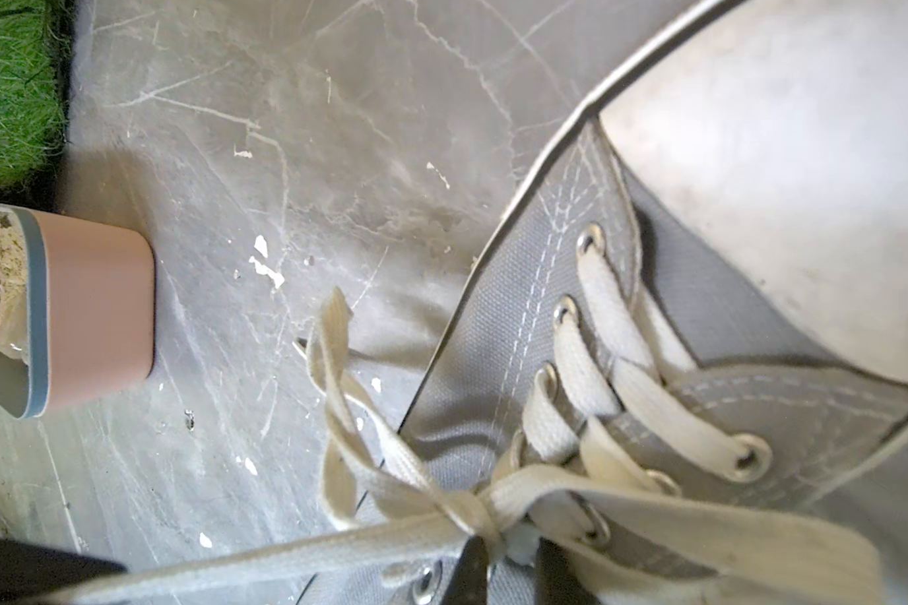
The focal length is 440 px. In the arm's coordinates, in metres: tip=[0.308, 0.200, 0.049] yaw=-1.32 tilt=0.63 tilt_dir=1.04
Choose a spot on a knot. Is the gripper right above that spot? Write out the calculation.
Knot: pixel (475, 512)
Where the gripper would land: (507, 560)
Offset right in the image ≈ -0.003 m
Offset up in the image ≈ 0.012 m
Image right, in the arm's axes = (cos(yaw), sin(yaw)) = (cos(-1.32), sin(-1.32)) = (0.248, -0.969)
Image up, in the arm's axes = (-sin(yaw), cos(yaw)) = (0.969, 0.248)
Move = offset right × image right + offset up × image up = -0.003 × (0.248, -0.969) + 0.012 × (0.969, 0.248) = (0.011, 0.006) m
Target = tip + move = (0.308, 0.200) + (0.011, 0.006) = (0.319, 0.206) m
Distance to move = √(0.011² + 0.006²) = 0.013 m
Lined up (within 0.02 m)? 0.013 < 0.02, so yes
